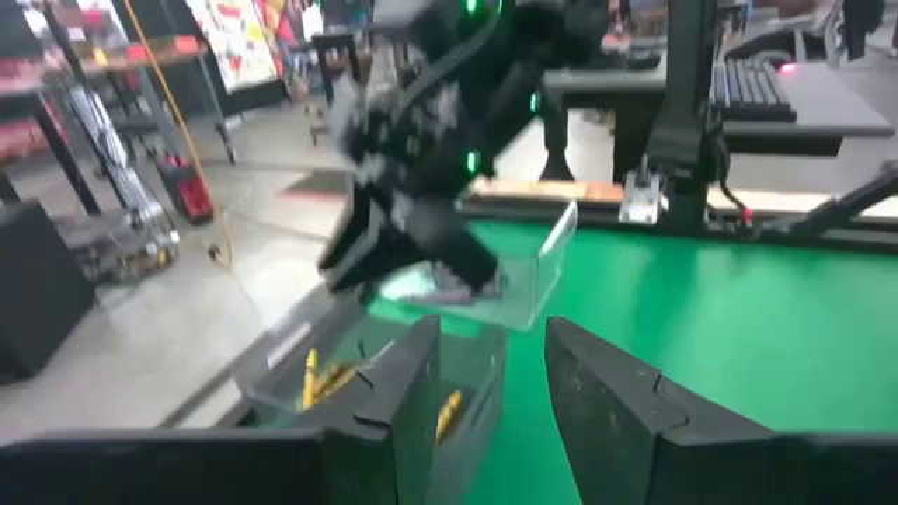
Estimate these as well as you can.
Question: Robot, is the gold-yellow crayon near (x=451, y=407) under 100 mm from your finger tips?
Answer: no

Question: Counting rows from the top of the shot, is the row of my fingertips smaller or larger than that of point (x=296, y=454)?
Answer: smaller

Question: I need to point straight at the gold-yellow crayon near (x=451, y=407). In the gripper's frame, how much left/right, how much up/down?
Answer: 13 mm left; 204 mm down

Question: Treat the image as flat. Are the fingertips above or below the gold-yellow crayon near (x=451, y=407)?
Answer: above

